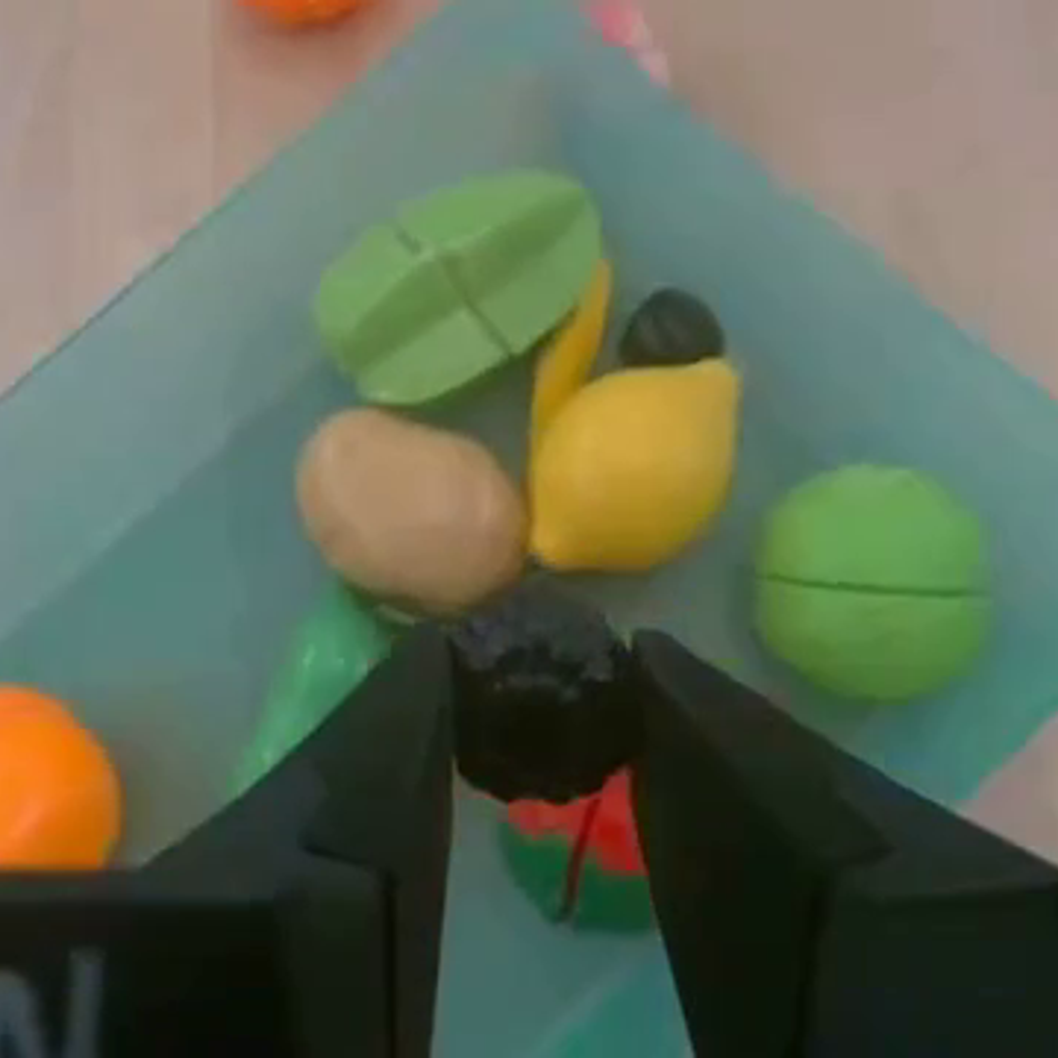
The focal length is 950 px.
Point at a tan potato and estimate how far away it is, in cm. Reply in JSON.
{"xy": [412, 506], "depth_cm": 21.4}
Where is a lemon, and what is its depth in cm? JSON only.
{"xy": [639, 459], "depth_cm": 20.6}
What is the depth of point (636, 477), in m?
0.207
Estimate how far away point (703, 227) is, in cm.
26.7
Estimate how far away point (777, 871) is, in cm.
6.5
